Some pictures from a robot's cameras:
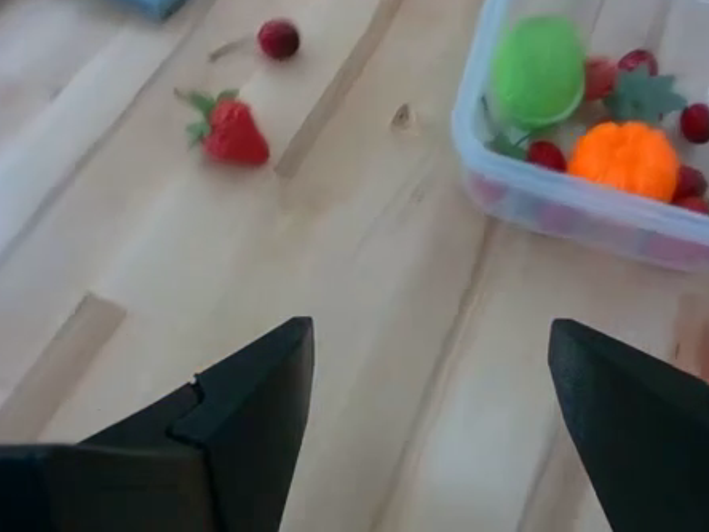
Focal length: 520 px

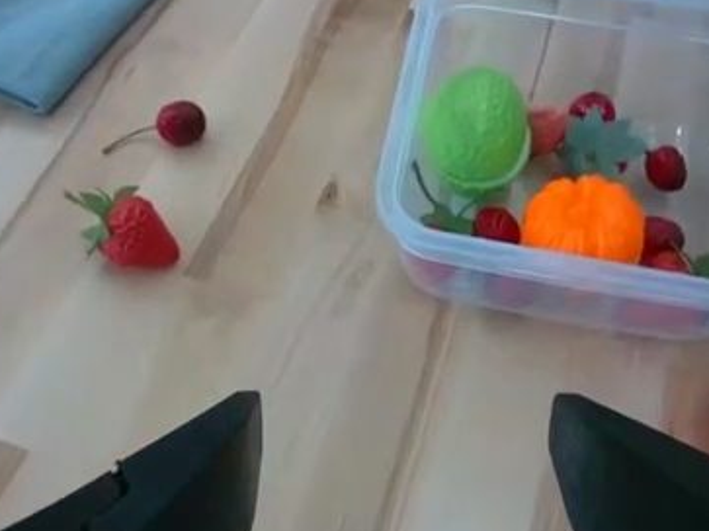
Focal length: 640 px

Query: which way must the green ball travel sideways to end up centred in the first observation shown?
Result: left
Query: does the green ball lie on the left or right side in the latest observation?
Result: right
